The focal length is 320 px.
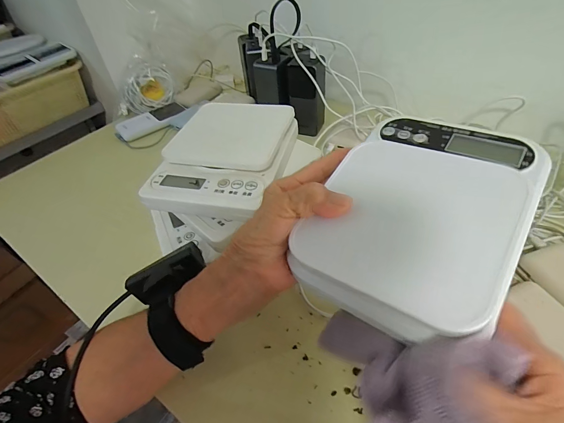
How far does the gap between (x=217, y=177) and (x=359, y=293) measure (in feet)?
0.629

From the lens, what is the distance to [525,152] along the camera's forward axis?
9.72 inches

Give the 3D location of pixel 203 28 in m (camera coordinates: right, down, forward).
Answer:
(-0.186, -0.434, 0.748)

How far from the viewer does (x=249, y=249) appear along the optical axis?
23.7cm

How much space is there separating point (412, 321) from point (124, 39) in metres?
0.770

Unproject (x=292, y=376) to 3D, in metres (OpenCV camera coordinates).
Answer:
(0.010, 0.157, 0.301)

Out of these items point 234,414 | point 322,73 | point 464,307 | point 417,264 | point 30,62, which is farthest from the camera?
point 30,62

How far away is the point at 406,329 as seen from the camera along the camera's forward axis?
0.193 meters

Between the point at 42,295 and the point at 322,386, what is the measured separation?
1.177 meters

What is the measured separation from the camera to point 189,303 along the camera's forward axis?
0.844ft

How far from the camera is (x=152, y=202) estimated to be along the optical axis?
1.102 ft

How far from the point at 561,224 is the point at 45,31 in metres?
1.047

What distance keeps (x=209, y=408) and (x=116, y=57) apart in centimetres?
70.8

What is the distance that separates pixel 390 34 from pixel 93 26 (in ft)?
1.878

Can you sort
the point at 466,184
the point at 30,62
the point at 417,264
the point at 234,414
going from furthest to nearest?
the point at 30,62 → the point at 234,414 → the point at 466,184 → the point at 417,264

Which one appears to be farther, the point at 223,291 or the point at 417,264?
the point at 223,291

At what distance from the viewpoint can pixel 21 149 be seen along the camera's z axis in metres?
0.765

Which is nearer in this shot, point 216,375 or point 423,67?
point 216,375

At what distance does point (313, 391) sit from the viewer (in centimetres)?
29.0

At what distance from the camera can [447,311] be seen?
18.2 cm

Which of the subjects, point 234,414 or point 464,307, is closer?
point 464,307

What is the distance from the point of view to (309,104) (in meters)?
0.566

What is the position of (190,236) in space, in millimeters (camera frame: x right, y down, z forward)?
(-106, 29, 368)
